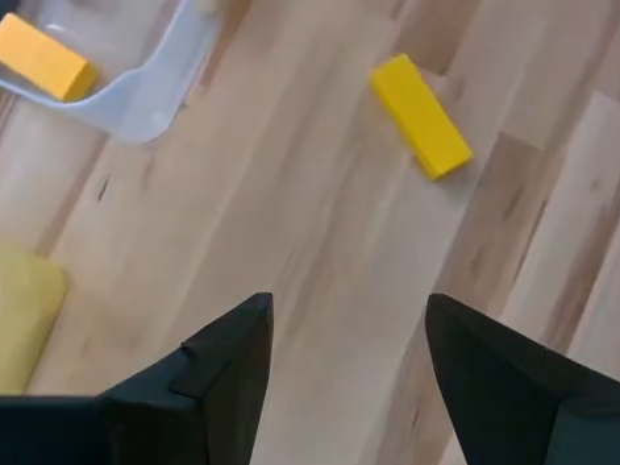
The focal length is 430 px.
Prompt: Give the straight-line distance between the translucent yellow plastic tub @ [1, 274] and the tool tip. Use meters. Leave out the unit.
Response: 0.179

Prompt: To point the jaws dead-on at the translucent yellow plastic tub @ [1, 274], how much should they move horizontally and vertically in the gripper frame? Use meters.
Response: 0.157 to the left, then 0.026 down

